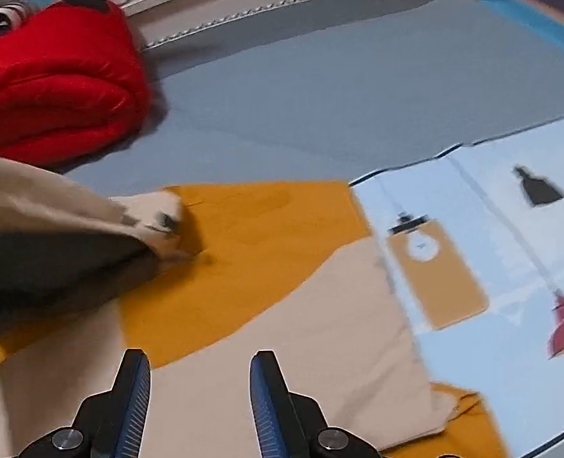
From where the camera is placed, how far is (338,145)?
0.504 meters

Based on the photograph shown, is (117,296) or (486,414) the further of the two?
(117,296)

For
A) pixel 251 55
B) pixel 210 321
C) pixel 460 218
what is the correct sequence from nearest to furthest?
1. pixel 210 321
2. pixel 460 218
3. pixel 251 55

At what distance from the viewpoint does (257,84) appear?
0.674m

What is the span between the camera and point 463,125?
0.485 metres

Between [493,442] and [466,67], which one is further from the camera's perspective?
[466,67]

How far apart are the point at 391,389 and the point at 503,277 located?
16.1 centimetres

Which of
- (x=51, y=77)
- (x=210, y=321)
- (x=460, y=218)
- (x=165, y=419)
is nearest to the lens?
(x=165, y=419)

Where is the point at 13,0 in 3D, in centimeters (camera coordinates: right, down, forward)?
(-51.8, -49.3, 61.6)

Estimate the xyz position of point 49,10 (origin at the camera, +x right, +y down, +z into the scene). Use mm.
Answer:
(-425, -441, 625)

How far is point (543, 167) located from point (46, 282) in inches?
21.09

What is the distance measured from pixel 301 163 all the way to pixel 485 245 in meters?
0.236

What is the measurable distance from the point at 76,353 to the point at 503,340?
36.6cm

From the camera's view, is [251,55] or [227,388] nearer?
[227,388]

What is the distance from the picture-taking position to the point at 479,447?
0.751ft

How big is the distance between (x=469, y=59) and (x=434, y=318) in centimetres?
49.6

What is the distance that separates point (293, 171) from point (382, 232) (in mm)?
143

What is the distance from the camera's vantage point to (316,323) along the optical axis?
0.985 ft

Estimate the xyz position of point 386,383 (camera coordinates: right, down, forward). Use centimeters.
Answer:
(7.3, 9.9, 25.2)

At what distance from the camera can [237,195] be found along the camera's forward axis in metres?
0.454

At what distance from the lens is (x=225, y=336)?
318mm

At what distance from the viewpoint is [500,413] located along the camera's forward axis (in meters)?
0.248

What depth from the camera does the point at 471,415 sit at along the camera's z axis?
0.247m
